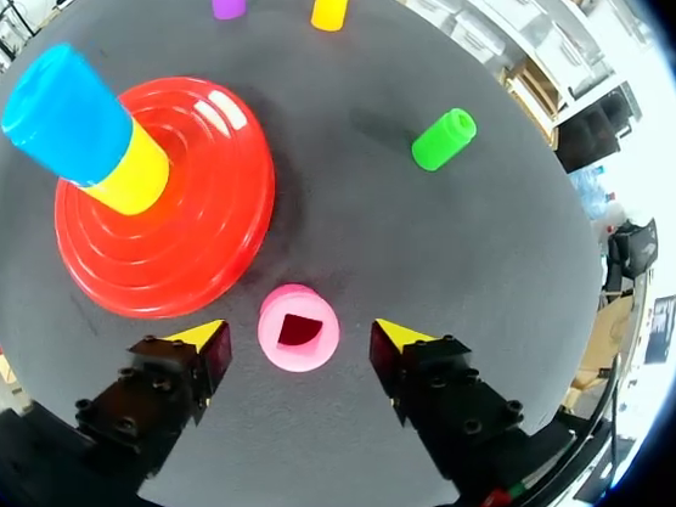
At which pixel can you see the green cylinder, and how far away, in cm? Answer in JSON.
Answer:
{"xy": [443, 139], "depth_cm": 15.0}

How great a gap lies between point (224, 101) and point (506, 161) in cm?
25.4

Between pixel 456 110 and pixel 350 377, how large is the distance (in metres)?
0.189

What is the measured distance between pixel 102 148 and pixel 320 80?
0.165m

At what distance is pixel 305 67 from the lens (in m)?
0.169

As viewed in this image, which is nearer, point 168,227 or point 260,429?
point 168,227

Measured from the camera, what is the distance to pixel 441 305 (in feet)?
0.579

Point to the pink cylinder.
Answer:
(299,330)

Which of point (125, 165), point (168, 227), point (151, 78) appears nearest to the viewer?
point (125, 165)

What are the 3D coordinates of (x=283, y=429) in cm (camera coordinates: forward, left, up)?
(14.5, 3.3, -12.4)

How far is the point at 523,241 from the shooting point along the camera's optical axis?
0.667 ft

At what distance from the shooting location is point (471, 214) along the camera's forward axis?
189mm

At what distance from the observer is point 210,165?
0.408 ft

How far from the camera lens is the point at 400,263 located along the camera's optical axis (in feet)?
0.561

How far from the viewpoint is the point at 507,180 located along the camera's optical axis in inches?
8.05

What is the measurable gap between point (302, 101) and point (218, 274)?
0.136 metres

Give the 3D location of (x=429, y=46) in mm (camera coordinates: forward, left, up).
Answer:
(203, -111, 223)

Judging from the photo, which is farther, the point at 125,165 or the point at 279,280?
the point at 279,280

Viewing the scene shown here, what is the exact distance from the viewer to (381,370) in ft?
0.319
